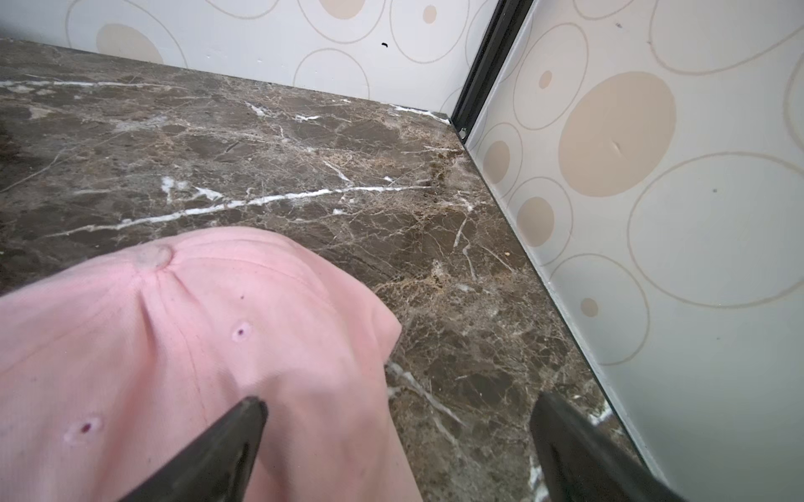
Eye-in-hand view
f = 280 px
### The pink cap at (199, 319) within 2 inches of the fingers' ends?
No

